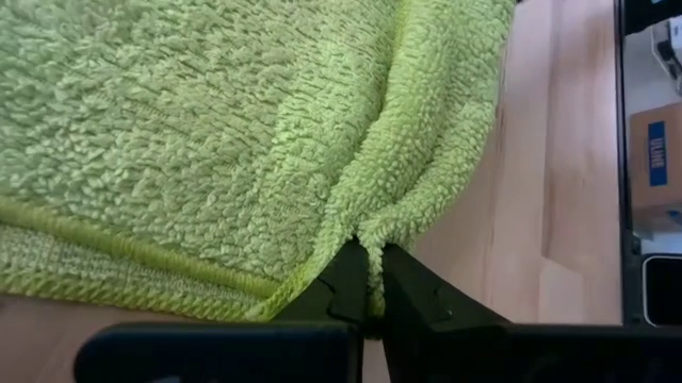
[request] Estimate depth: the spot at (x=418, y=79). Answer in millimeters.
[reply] About 116 millimeters.
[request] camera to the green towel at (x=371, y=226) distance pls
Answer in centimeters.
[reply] 9.6 centimeters, roughly.
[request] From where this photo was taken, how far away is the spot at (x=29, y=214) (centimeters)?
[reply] The camera is 7.9 centimeters from the spot at (x=29, y=214).
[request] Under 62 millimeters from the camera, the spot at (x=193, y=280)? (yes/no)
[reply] no
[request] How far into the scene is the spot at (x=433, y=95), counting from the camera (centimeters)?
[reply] Approximately 11.6 centimeters.
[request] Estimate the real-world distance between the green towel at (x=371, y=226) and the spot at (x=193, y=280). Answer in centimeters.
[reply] About 5.1 centimeters.
